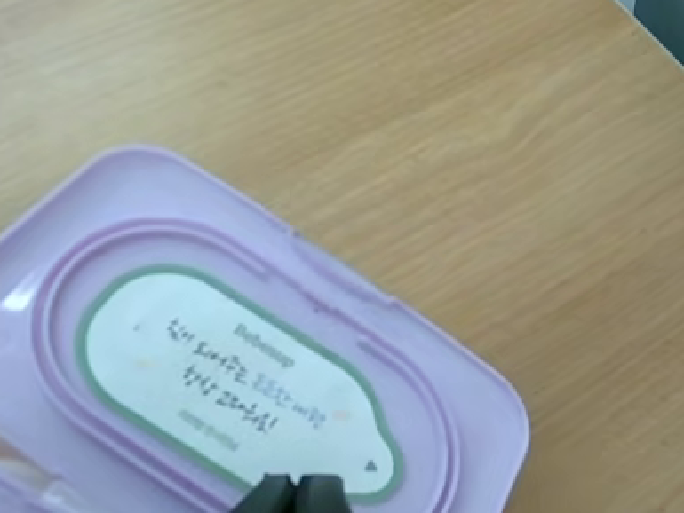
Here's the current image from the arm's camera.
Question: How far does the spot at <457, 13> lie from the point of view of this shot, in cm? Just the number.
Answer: 27.0

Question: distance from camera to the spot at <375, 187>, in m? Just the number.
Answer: 0.229

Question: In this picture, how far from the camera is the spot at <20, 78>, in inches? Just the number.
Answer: 9.3

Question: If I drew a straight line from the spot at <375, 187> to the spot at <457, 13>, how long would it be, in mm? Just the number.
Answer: 88

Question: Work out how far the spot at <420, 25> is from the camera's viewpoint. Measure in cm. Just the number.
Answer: 26.5

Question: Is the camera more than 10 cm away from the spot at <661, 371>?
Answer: yes

